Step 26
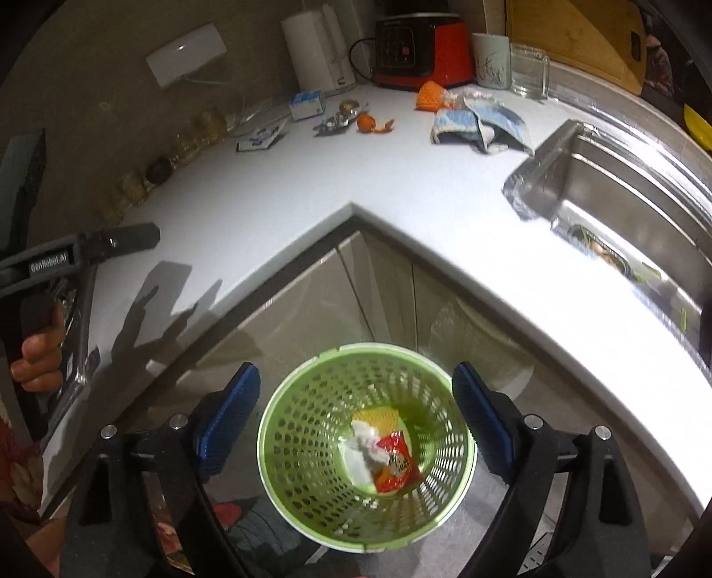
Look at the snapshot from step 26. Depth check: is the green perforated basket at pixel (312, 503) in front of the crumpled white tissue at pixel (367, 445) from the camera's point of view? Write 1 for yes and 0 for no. 1
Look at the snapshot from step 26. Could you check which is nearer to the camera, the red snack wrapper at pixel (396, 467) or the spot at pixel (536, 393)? The spot at pixel (536, 393).
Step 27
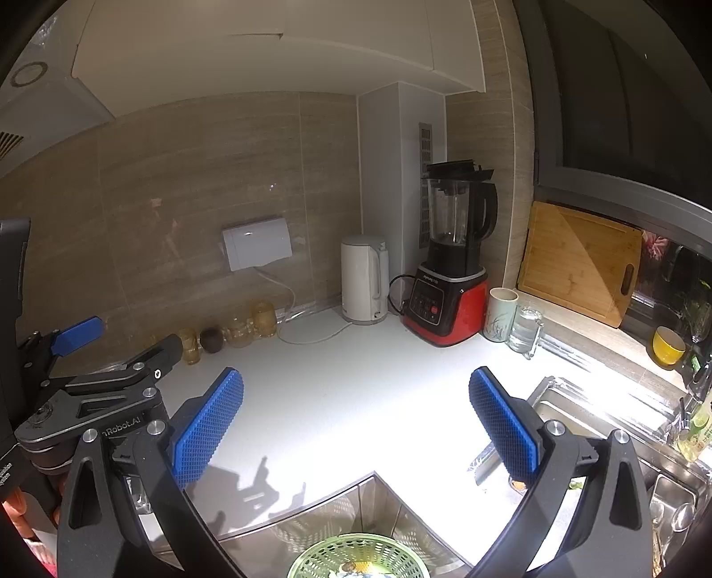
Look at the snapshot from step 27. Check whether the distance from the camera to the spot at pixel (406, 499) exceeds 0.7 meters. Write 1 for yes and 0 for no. 0
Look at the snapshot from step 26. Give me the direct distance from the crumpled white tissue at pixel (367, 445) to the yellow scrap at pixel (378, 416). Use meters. 0.067 meters.
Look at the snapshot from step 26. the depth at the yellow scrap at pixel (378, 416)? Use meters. 0.509 meters.
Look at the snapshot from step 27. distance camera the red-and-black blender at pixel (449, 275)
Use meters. 0.679 meters.
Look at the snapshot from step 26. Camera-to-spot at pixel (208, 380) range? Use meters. 0.292 meters.
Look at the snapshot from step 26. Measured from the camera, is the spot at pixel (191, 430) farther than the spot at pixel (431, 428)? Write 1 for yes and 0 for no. 0
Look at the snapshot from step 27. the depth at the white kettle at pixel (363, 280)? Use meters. 0.784 meters.
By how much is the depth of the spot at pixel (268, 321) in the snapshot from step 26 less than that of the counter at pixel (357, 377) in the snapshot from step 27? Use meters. 0.323 meters.
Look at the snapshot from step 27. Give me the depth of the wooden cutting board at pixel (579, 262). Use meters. 0.613 meters.
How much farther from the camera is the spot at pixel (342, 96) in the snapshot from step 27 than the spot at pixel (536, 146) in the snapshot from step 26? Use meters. 0.438 meters.
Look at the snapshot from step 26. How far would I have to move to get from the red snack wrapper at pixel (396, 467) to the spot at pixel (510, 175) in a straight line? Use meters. 0.513 meters.
